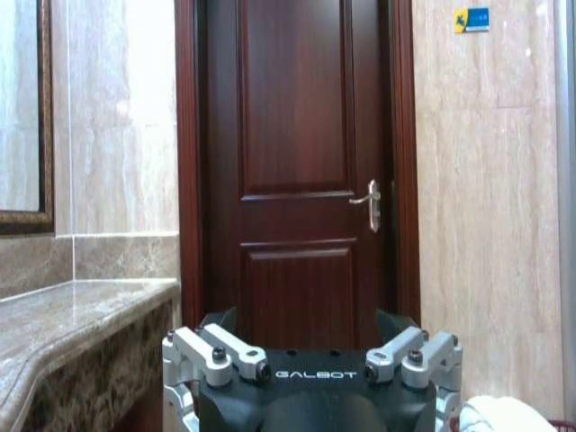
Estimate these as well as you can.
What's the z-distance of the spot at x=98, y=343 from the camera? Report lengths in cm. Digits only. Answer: 63
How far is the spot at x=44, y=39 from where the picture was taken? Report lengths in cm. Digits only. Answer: 96
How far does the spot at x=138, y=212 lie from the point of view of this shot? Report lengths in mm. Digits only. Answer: 1023
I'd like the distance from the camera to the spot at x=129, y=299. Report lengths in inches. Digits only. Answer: 30
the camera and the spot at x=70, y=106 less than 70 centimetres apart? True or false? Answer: False.
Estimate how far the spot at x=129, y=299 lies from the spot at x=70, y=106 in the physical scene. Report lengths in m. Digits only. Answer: 0.66
